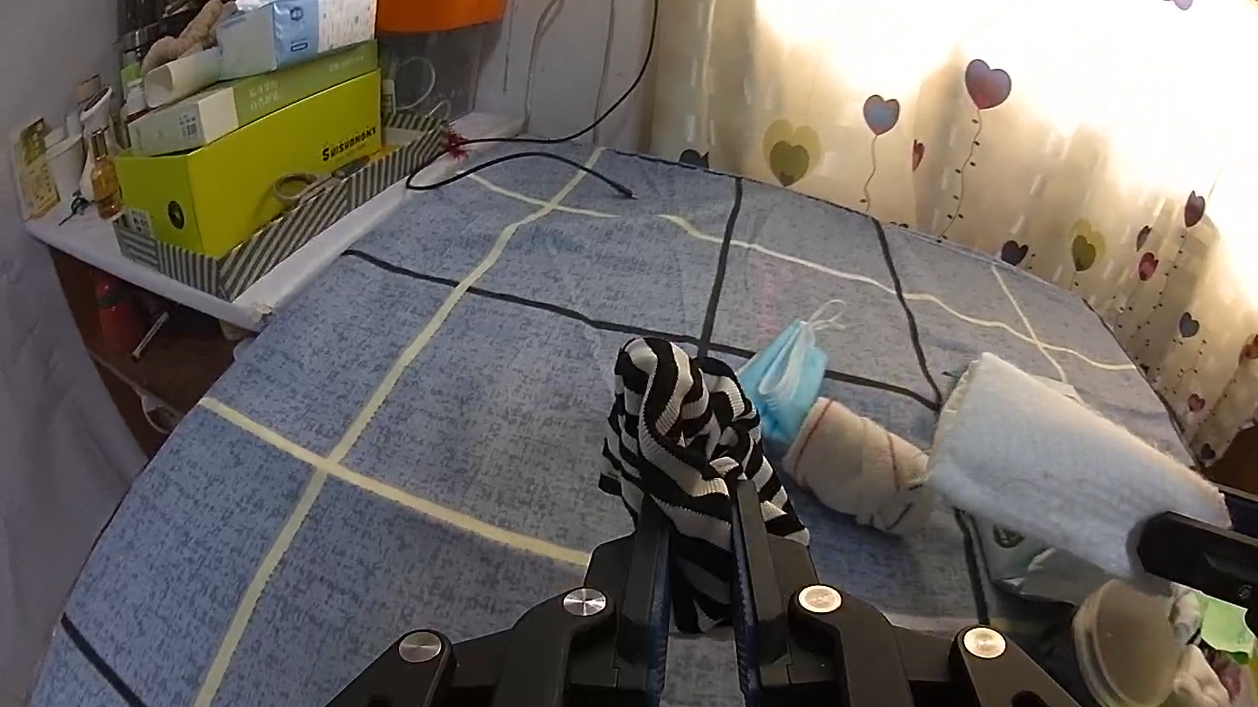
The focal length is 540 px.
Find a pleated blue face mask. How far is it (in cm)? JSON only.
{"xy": [781, 379], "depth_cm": 27.1}
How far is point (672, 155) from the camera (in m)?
0.575
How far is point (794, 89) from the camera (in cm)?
54.2
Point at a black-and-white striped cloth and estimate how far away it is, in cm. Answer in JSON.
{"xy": [665, 430], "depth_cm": 11.1}
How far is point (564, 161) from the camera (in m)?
0.519
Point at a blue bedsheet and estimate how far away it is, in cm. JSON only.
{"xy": [394, 461], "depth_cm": 22.3}
